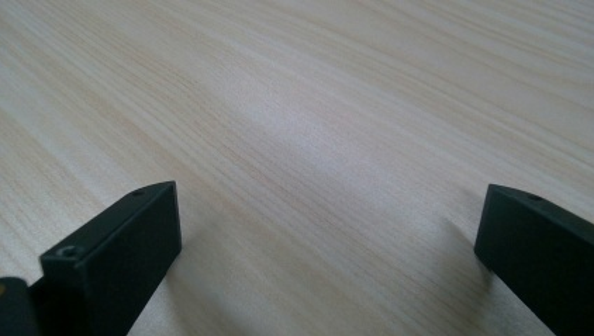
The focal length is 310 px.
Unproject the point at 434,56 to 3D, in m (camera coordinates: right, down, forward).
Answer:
(0.060, -0.049, 0.134)

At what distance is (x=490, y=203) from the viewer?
3.06 inches

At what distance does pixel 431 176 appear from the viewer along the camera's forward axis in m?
0.107

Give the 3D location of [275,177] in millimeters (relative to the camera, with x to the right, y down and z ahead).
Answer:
(-8, 3, 107)

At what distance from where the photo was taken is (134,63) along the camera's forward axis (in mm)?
133

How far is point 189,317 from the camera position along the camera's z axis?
0.286 feet

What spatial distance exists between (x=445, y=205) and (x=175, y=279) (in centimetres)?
9.0

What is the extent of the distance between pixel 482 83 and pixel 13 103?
192 mm

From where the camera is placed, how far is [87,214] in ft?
0.333

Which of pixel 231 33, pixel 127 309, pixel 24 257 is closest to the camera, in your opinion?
pixel 127 309

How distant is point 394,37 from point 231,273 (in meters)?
0.122

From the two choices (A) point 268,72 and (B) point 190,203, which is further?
(A) point 268,72

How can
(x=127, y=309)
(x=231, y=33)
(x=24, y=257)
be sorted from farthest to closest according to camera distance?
(x=231, y=33)
(x=24, y=257)
(x=127, y=309)

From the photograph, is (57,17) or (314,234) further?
(57,17)

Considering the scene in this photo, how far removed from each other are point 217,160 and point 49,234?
58 millimetres

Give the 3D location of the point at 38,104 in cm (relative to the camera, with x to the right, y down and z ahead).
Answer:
(-10.5, -2.6, 12.3)

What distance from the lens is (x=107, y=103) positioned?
123 millimetres

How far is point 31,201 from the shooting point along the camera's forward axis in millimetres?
104

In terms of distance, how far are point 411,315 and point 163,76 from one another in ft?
0.419

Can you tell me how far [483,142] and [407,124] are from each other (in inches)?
1.12

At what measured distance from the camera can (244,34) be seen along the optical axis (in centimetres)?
14.1

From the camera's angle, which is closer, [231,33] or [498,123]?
[498,123]

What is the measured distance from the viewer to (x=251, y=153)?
11.2cm
